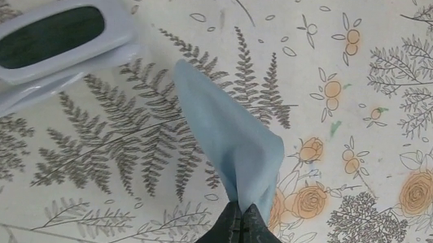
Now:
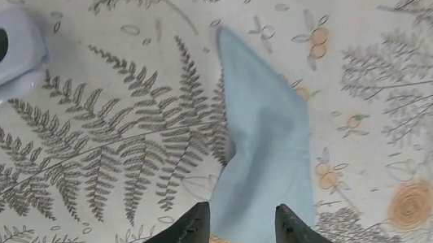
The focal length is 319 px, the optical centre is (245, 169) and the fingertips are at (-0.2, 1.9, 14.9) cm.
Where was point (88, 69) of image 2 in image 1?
[157, 50]
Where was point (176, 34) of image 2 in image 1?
[236, 25]
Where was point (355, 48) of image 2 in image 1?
[380, 49]
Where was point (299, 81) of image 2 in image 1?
[334, 75]
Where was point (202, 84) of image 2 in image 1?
[254, 71]
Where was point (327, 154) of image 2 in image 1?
[353, 142]
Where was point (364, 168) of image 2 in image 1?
[381, 156]
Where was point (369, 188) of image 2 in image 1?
[385, 174]
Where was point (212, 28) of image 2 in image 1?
[267, 22]
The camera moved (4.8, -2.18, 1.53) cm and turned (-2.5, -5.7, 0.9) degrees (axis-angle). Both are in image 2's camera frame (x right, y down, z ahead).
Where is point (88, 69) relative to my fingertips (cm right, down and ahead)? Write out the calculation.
Same point in image 1: (157, 50)
Lens distortion: small
Without the rotation = (157, 50) rotated by (2.5, 5.7, -0.9) degrees = (187, 38)
Disparity in x = 187 − 88 = 99 px
Pixels from centre = 187 − 245 = -58 px
Depth = (focal length × move right − pixels from centre × move ahead) ÷ disparity = (319 × 4.8 − (-58) × 1.53) ÷ 99 = (1531.2 − (-88.74)) ÷ 99 = 1619.94 ÷ 99 = 16.4 cm
Right of the camera = (x − centre x) × depth ÷ focal length = (88 − 245) × 16.4 ÷ 319 = -8.1 cm
Down from the camera = (y − centre y) × depth ÷ focal length = (69 − 169) × 16.4 ÷ 319 = -5.1 cm
From the fingertips = (right, down, depth) − fingertips = (-8.1, -5.1, 16.4) − (-0.2, 1.9, 14.9) = (-7.9, -7.0, 1.5) cm
Between the fingers? no
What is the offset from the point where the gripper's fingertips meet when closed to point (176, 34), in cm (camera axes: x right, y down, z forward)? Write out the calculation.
Same point in image 1: (236, 25)
Lens distortion: small
Without the rotation = (236, 25) rotated by (2.5, 5.7, -0.9) degrees = (265, 8)
Disparity in x = 265 − 176 = 89 px
Pixels from centre = 265 − 245 = 20 px
Depth = (focal length × move right − pixels from centre × move ahead) ÷ disparity = (319 × 4.8 − 20 × 1.53) ÷ 89 = (1531.2 − 30.6) ÷ 89 = 1500.6 ÷ 89 = 16.9 cm
Right of the camera = (x − centre x) × depth ÷ focal length = (176 − 245) × 16.9 ÷ 319 = -3.7 cm
Down from the camera = (y − centre y) × depth ÷ focal length = (34 − 169) × 16.9 ÷ 319 = -7.2 cm
From the fingertips = (right, down, depth) − fingertips = (-3.7, -7.2, 16.9) − (-0.2, 1.9, 14.9) = (-3.5, -9.1, 2.0) cm
Between the fingers? no
